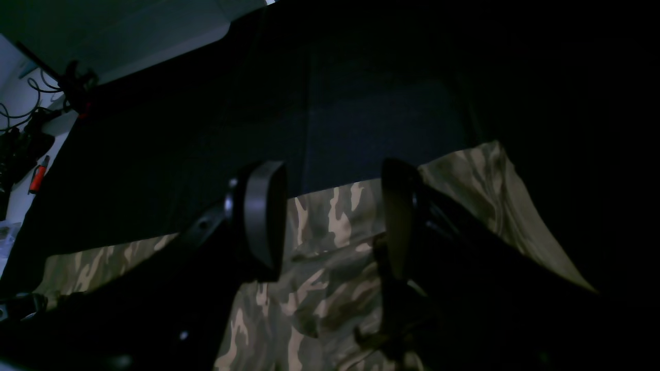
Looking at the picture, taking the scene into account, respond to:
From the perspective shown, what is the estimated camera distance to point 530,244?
25.5 cm

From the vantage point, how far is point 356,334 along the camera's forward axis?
0.852 ft

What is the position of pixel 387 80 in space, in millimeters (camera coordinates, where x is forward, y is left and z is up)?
(414, -83, 154)

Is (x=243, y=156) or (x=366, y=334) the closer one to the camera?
(x=366, y=334)

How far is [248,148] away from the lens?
437mm

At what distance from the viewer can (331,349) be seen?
0.857ft

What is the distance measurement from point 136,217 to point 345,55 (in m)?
0.429

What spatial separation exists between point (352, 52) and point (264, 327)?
1.386 feet

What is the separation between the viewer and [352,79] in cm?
43.7

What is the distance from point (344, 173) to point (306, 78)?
0.686ft

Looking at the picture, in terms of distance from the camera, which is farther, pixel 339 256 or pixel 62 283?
pixel 62 283

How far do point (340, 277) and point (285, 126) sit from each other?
25.4 centimetres

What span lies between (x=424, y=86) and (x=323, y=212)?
0.226 meters

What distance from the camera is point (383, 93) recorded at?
405mm

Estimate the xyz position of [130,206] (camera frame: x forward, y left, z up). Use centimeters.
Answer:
(46.9, 33.3, -3.5)

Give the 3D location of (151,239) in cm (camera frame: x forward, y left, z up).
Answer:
(40.8, 25.9, -7.8)

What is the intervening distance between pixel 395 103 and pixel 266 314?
1.014 ft

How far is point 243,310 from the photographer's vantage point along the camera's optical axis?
0.310 meters

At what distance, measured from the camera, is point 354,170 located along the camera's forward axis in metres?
0.358

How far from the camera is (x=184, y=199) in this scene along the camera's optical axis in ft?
1.418

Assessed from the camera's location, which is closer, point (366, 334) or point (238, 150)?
point (366, 334)
